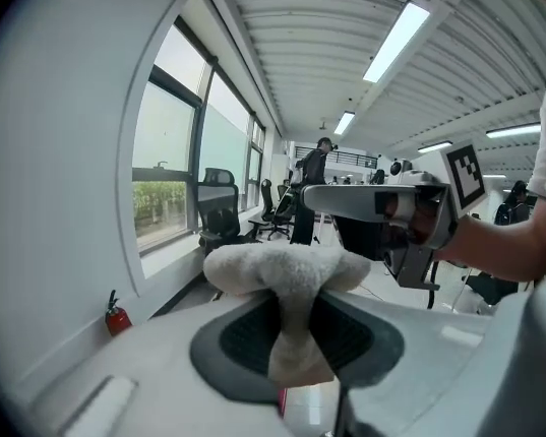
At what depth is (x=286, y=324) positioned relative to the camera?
94 millimetres

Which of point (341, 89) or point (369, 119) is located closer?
point (341, 89)

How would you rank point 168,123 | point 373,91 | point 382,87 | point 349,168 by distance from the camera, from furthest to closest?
point 349,168, point 373,91, point 382,87, point 168,123

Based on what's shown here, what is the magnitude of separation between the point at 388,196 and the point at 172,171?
1741mm

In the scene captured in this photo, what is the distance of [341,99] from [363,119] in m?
0.983

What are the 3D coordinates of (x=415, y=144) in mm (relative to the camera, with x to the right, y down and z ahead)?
(4166, -2197, 3130)

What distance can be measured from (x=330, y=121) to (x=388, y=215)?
436.2cm

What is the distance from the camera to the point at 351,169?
368.6cm

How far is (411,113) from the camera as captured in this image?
1956mm

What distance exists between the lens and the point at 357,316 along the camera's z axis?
60 millimetres

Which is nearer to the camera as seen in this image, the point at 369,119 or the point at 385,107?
the point at 385,107

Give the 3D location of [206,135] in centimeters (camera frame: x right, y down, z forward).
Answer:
(-87.2, -105.5, 177.8)

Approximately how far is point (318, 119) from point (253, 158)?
6.467ft

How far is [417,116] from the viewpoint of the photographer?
6.396 feet

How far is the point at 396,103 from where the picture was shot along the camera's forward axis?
1.863 m

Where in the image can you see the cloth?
(285,275)

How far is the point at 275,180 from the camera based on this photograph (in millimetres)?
3773

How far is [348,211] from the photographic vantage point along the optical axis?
120mm
